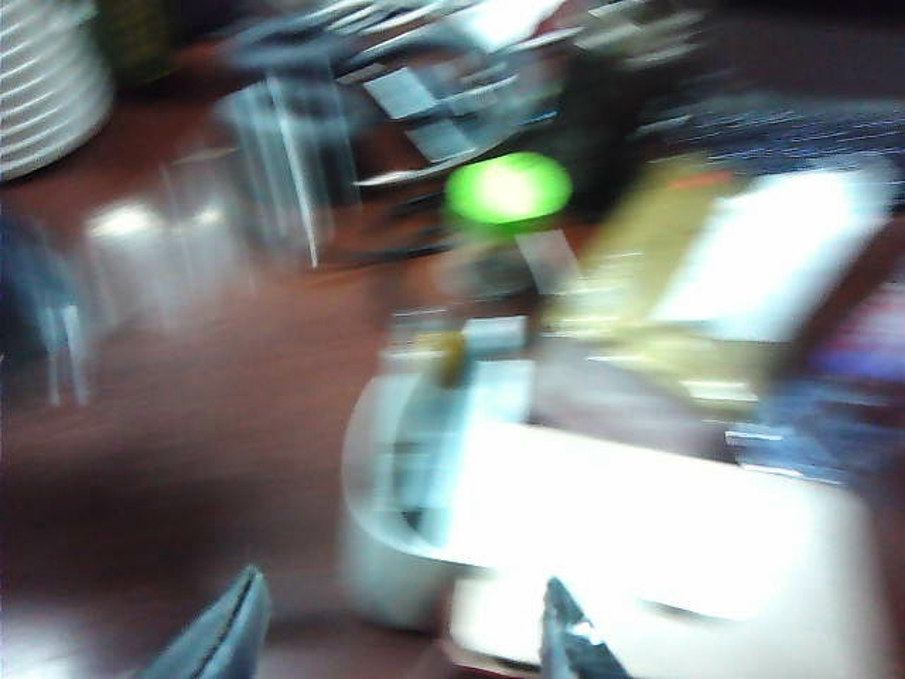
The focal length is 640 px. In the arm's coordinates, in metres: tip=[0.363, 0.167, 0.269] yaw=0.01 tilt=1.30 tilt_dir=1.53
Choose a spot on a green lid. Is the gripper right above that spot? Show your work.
Green lid: at (501, 194)
Going straight down, the gripper lands: below the picture
Gap right in the picture ≈ 0.047 m
Gap up in the picture ≈ 0.282 m
Picture right, in the arm's axes = (cos(yaw), sin(yaw)) = (cos(0.01), sin(0.01)) = (1.000, 0.010)
Picture up, in the arm's axes = (-sin(yaw), cos(yaw)) = (-0.010, 1.000)
Move = gap right × picture right + gap up × picture up = 0.047 × (1.000, 0.010) + 0.282 × (-0.010, 1.000) = (0.044, 0.282) m
Goal = tip + move = (0.363, 0.167) + (0.044, 0.282) = (0.407, 0.449) m
Distance to move = √(0.044² + 0.282²) = 0.285 m
Lined up (within 0.02 m)? 0.285 ≥ 0.02, so no
